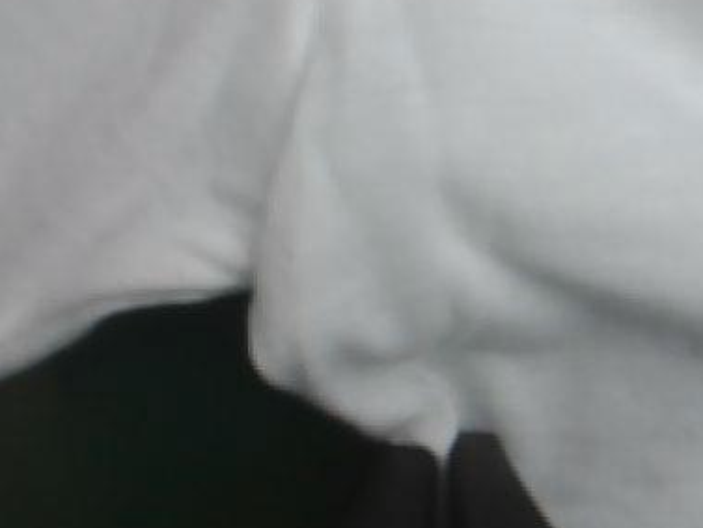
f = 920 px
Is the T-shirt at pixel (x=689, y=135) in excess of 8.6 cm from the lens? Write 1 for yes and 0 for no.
1
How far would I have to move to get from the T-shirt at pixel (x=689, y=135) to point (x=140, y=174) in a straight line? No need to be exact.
7 cm
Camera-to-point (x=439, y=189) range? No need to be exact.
11 cm
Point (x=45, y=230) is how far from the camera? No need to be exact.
12 cm
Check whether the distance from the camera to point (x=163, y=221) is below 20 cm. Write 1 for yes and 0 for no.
1
